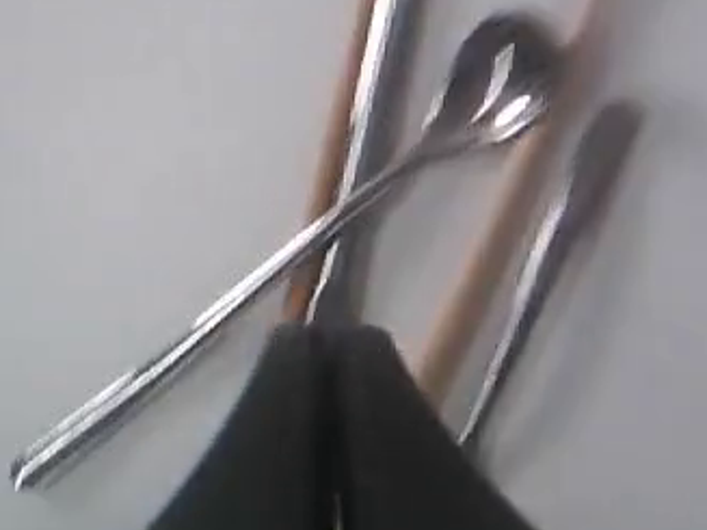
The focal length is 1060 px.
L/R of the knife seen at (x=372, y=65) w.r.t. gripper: Right.
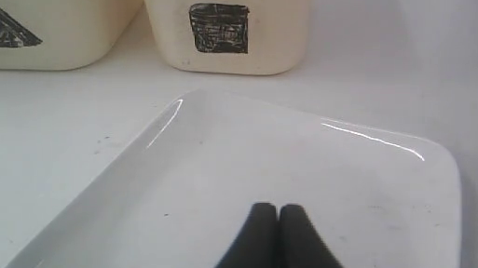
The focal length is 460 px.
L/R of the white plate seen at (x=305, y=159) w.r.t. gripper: Right.
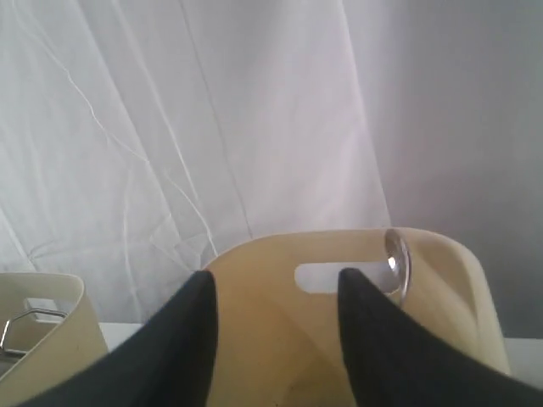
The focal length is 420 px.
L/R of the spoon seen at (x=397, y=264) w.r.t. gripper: Right.
